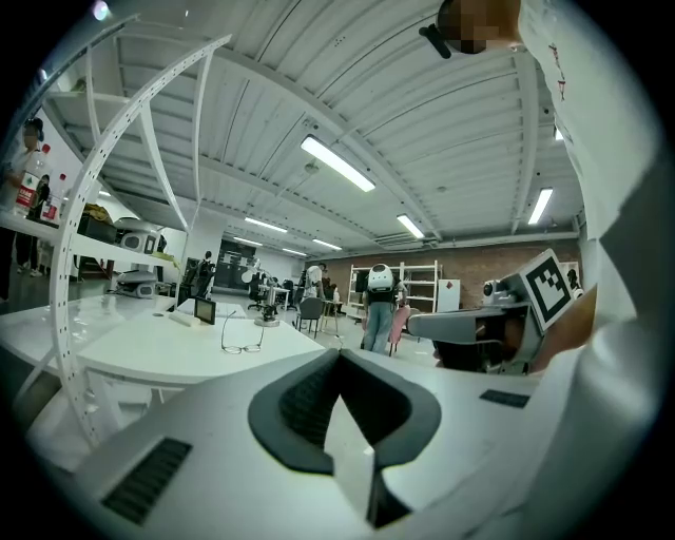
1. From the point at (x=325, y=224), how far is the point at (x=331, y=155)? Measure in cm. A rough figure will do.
279
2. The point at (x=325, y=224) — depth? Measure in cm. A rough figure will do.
440
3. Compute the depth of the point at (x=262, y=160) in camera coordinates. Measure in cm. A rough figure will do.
220
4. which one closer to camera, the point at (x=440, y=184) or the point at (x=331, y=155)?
point at (x=331, y=155)
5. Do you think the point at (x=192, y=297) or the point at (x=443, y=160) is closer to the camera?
point at (x=443, y=160)
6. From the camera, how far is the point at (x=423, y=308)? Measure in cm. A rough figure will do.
399
